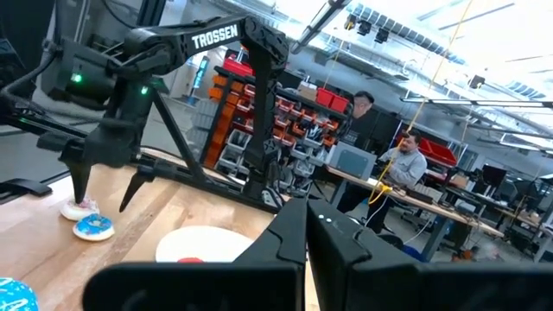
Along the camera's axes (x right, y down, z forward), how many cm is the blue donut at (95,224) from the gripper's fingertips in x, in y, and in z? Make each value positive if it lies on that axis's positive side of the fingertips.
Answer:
(-26.4, 7.5, 27.3)
